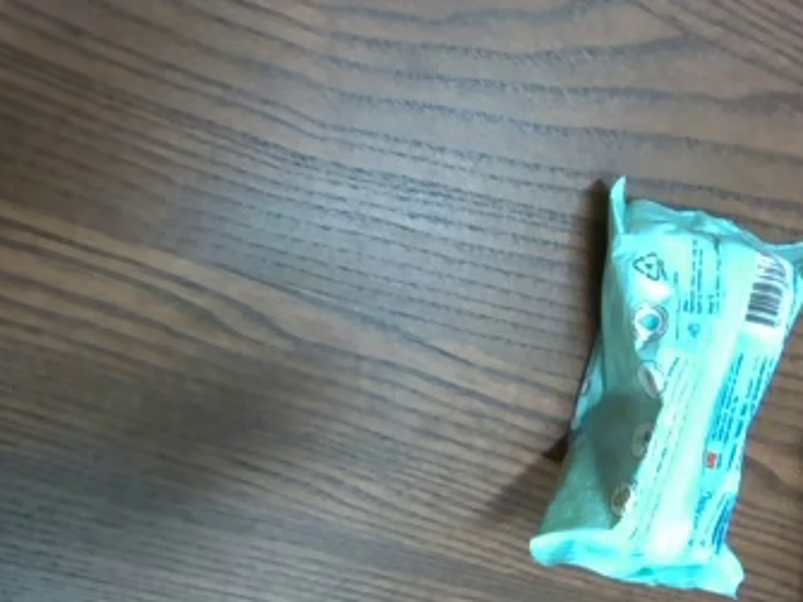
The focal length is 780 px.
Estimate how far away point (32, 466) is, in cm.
23.4
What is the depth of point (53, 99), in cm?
21.4
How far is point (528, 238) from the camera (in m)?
0.254
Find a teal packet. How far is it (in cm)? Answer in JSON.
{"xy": [708, 286], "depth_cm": 24.1}
